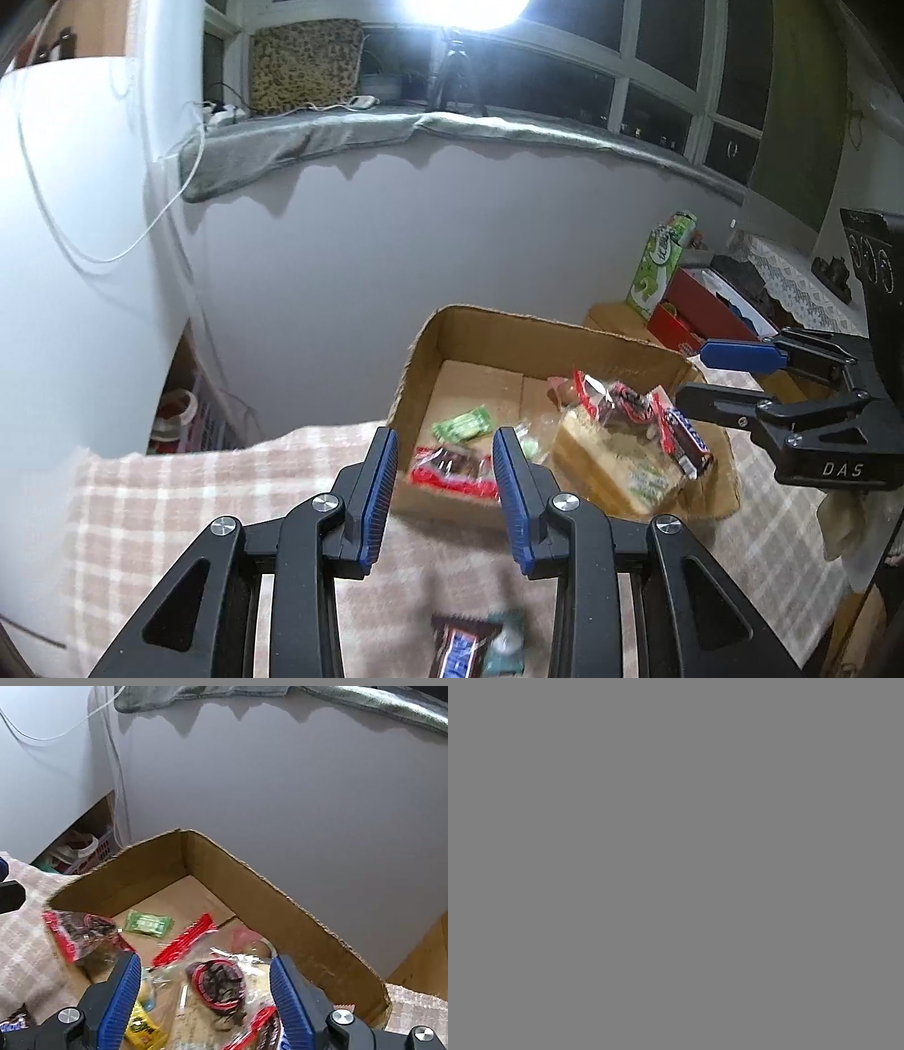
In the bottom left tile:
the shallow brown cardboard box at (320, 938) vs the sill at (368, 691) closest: the shallow brown cardboard box
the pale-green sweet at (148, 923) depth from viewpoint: 28 centimeters
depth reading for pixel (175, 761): 65 centimeters
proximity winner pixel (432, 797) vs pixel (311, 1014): pixel (311, 1014)
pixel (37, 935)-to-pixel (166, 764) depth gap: 40 centimeters
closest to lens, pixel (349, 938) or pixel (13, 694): pixel (13, 694)
